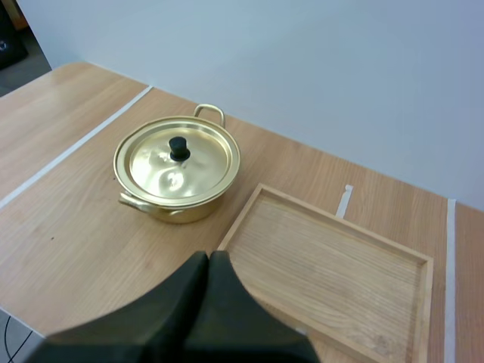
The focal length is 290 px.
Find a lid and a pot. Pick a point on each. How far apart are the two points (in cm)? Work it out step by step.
Lid: at (159, 167), depth ≈ 38.6 cm
Pot: at (183, 214), depth ≈ 38.4 cm
Offset across the image ≈ 6.9 cm
Depth offset = 38.6 − 38.4 = 0.2 cm
Total distance = √(offset across the image² + depth offset²) = √(6.9² + 0.2²) = 6.9 cm
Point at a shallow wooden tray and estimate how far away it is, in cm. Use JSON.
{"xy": [333, 273], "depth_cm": 37.9}
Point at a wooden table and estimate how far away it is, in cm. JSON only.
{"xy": [69, 228], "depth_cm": 39.9}
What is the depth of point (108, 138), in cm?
51.6
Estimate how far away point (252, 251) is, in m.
0.390
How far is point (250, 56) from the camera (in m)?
0.469
